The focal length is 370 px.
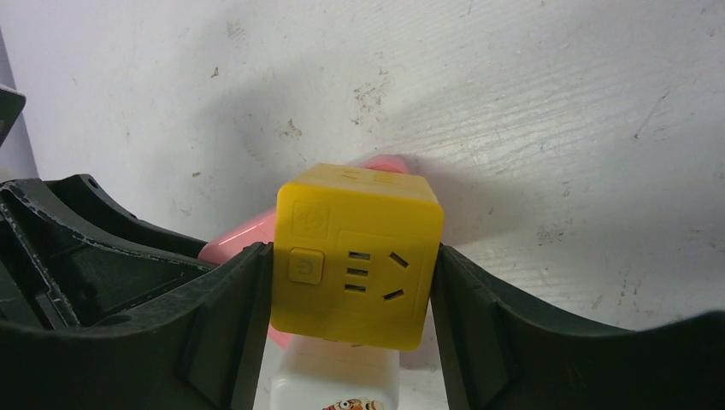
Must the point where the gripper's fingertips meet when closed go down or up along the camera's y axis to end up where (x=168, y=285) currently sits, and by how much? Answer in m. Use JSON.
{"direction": "down", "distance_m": 0.025}

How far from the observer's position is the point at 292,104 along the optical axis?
264 millimetres

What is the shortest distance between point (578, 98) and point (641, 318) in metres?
0.104

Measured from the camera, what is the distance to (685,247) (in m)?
0.155

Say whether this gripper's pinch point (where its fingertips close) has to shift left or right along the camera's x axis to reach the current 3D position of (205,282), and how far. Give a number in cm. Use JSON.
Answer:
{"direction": "left", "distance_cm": 3.8}

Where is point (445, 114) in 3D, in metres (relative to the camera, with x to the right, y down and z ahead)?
(0.047, -0.050, 0.204)

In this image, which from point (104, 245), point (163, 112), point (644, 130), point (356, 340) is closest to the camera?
point (356, 340)

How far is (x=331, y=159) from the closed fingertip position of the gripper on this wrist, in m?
0.114

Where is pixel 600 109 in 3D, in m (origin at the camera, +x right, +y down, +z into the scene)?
(0.108, -0.043, 0.165)

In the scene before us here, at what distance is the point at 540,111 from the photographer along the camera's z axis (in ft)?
0.584

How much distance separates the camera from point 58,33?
0.459 metres

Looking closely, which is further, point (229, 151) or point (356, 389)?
point (229, 151)

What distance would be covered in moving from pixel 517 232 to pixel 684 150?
0.248ft

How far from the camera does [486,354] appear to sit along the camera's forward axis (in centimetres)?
8.3

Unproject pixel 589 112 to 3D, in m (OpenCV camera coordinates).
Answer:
(0.105, -0.042, 0.167)

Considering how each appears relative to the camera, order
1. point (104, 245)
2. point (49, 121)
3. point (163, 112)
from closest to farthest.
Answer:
point (104, 245)
point (163, 112)
point (49, 121)

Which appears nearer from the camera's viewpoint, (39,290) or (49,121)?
(39,290)

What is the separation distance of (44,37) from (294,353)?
57.3cm

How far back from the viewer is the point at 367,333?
0.441 feet

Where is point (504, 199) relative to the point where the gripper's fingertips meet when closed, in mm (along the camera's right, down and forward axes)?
(79, -21, 44)

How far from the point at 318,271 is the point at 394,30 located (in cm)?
15.3

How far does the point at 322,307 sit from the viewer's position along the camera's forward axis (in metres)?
0.134

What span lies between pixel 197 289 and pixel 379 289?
6.1 centimetres

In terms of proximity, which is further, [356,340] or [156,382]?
[356,340]

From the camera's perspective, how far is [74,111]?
0.463m

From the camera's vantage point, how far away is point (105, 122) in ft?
1.384
